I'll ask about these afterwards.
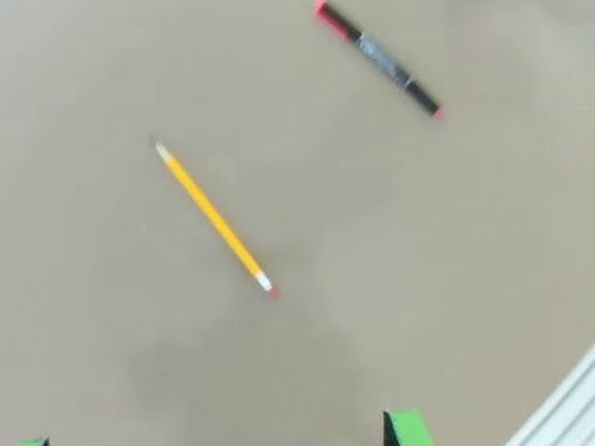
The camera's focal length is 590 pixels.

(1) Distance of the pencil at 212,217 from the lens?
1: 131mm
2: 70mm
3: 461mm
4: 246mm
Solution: 3
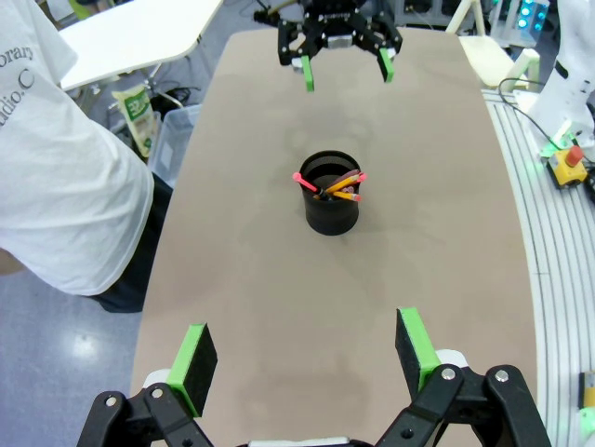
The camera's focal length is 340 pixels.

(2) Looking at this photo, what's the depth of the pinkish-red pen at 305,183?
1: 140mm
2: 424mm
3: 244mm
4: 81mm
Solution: 2
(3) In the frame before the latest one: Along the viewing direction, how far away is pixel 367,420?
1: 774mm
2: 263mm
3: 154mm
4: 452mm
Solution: 4
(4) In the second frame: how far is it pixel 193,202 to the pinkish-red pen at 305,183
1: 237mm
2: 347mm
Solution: 1
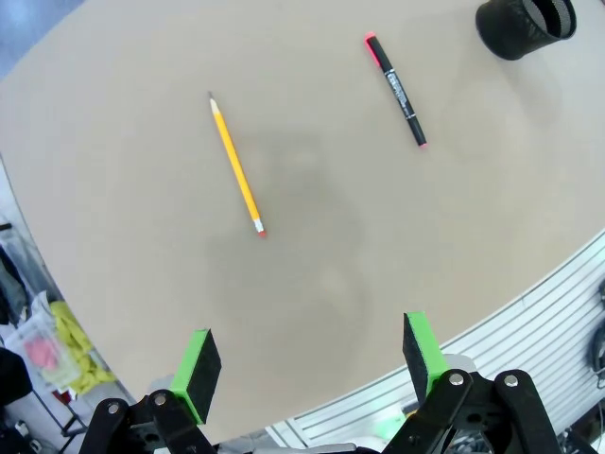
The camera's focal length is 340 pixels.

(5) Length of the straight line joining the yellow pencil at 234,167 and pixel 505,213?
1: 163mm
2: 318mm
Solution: 2
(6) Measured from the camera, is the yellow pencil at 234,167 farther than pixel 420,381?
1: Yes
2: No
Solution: 1
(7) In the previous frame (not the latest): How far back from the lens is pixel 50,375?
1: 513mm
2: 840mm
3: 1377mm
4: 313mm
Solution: 3
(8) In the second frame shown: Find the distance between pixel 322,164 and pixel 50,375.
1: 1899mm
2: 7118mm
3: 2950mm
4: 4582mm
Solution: 1
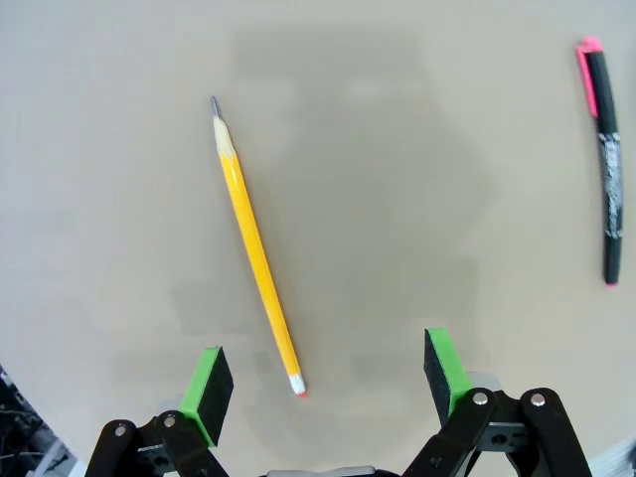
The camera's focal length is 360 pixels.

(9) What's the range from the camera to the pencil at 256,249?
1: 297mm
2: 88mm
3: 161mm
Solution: 3
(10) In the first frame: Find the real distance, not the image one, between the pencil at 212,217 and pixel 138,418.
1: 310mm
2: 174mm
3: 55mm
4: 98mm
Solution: 2
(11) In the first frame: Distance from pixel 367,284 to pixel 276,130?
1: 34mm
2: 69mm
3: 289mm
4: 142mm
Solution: 4
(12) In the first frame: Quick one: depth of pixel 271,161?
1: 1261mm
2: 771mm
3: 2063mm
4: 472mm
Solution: 4
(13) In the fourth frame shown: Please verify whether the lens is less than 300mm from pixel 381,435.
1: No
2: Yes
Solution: 2
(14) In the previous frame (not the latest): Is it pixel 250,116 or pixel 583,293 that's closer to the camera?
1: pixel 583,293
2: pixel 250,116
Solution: 2
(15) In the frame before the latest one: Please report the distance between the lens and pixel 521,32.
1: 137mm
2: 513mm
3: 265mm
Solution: 3
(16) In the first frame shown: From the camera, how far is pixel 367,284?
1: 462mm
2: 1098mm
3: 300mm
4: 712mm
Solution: 1
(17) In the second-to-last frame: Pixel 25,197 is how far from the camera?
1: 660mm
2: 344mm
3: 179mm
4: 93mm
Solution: 2
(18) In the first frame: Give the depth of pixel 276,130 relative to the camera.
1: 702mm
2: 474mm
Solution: 2
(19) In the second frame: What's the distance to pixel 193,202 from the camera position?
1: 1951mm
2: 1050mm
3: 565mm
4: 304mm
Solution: 3
